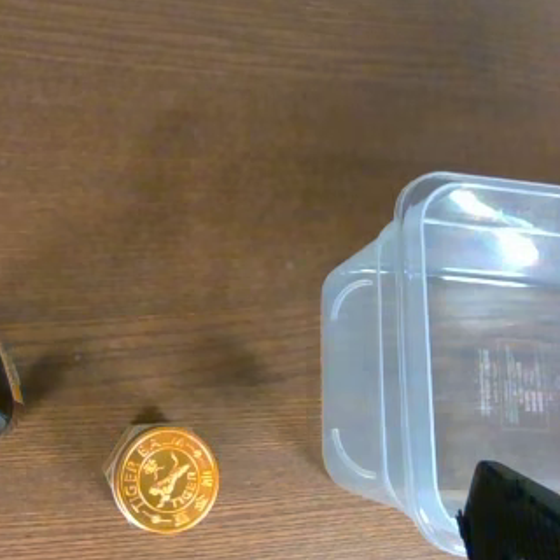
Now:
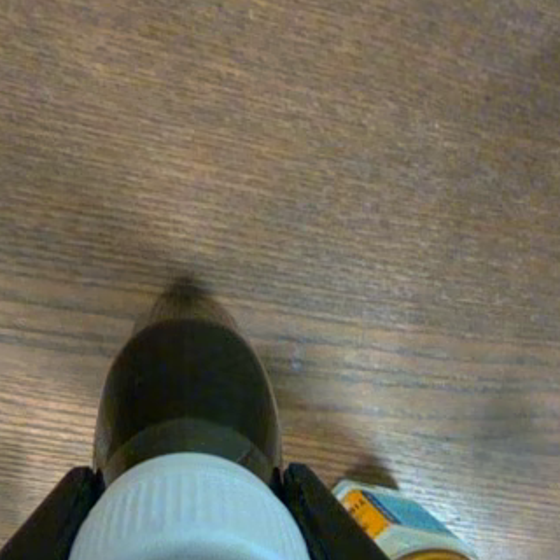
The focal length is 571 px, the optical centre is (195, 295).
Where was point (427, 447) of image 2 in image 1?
[186, 393]
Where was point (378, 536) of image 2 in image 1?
[128, 433]
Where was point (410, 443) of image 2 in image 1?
[172, 393]
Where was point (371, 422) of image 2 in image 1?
[140, 384]
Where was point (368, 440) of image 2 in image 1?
[141, 396]
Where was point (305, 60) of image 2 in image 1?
[41, 178]
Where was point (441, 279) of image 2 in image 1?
[161, 284]
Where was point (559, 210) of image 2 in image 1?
[227, 228]
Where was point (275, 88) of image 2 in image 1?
[26, 197]
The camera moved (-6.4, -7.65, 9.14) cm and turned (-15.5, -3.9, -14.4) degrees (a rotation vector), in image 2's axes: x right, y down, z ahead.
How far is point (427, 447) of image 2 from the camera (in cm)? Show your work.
Match in image 1: (186, 393)
Lens distortion: small
Corrected for the turn = (186, 393) rotated by (15.5, 3.9, 14.4) degrees = (220, 239)
Shift in y = 239 - 447 = -208 px
Pixels from centre = 239 - 295 = -56 px
Depth = (focal length * move down - pixels from centre * move ahead) / shift = (571 * (-7.65) - (-56) * 9.14) / (-208) = (-4368.15 - (-511.84)) / (-208) = -3856.31 / (-208) = 18.5 cm
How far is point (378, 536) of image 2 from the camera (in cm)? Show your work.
Match in image 1: (128, 433)
Lens distortion: small
Corrected for the turn = (128, 433) rotated by (15.5, 3.9, 14.4) degrees = (156, 262)
Shift in y = 262 - 536 = -274 px
Pixels from centre = 262 - 295 = -33 px
Depth = (focal length * move down - pixels from centre * move ahead) / shift = (571 * (-7.65) - (-33) * 9.14) / (-274) = (-4368.15 - (-301.62)) / (-274) = -4066.53 / (-274) = 14.8 cm
